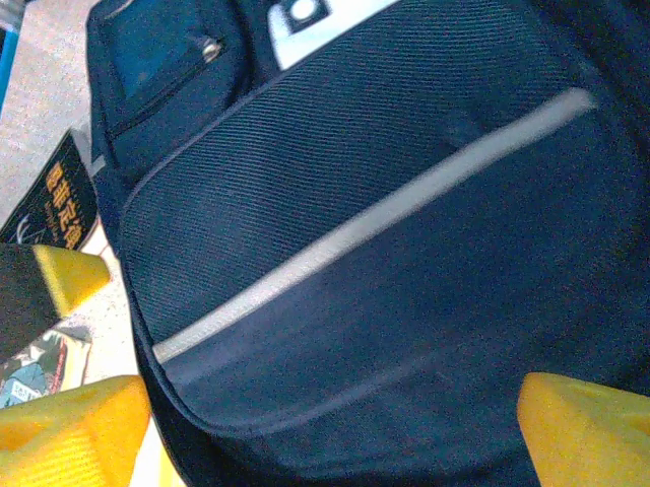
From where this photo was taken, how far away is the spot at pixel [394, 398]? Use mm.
The spot at pixel [394, 398] sits about 157 mm away.
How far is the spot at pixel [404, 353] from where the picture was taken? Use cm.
Its depth is about 15.5 cm.
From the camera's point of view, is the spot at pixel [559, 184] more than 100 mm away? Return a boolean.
true
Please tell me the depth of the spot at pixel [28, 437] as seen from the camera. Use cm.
Approximately 7.1 cm.
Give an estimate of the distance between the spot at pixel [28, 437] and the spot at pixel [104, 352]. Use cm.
Around 32.5 cm, point to point.
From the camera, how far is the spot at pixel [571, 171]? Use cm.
It's about 14.0 cm away.
